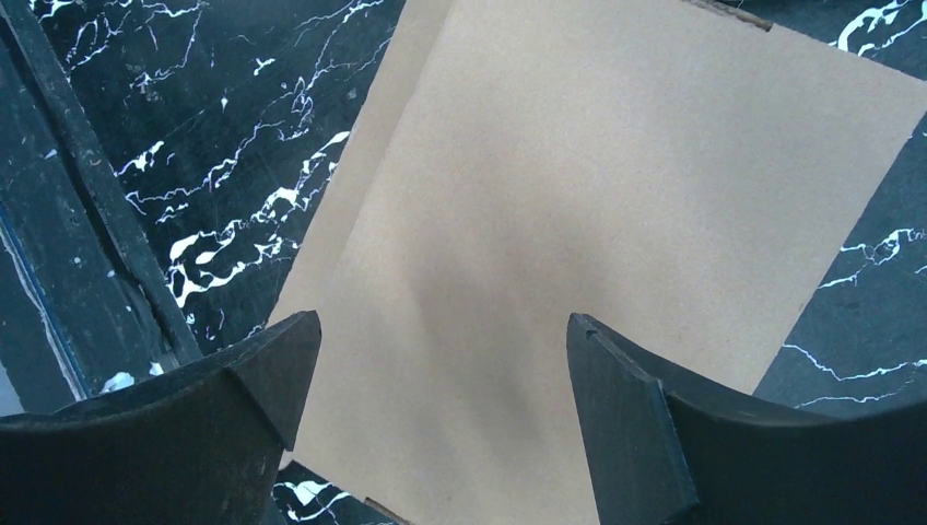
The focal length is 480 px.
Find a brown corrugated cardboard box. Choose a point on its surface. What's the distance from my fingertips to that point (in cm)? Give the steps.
Where the fingertips would meet: at (439, 323), depth ≈ 14.9 cm
Brown corrugated cardboard box: at (642, 148), depth ≈ 18.8 cm
Ahead = object depth − fingertip depth = 18.8 − 14.9 = 3.9 cm
Right of the fingertips ≈ 7.8 cm
Down from the fingertips ≈ -6.5 cm
Total distance = √(ahead² + right² + down²) = √(3.9² + 7.8² + (-6.5)²) = 10.9 cm
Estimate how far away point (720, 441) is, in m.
0.063
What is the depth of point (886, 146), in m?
0.170
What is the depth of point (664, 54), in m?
0.184
